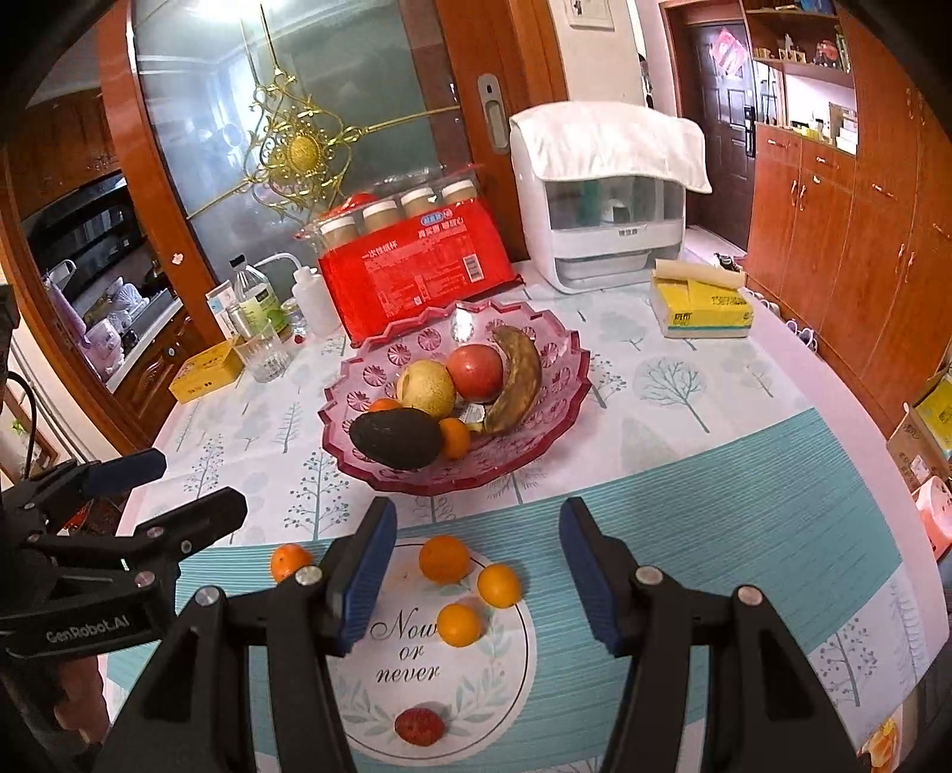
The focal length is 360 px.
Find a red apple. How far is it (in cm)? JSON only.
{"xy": [474, 366], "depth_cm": 36.9}
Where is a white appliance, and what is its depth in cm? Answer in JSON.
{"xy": [603, 173], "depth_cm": 37.3}
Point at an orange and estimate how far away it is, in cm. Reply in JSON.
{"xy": [444, 556], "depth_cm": 26.0}
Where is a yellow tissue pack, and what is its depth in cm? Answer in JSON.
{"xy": [689, 307], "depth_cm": 39.3}
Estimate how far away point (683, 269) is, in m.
0.40
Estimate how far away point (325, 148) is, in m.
0.49
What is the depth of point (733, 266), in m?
1.79
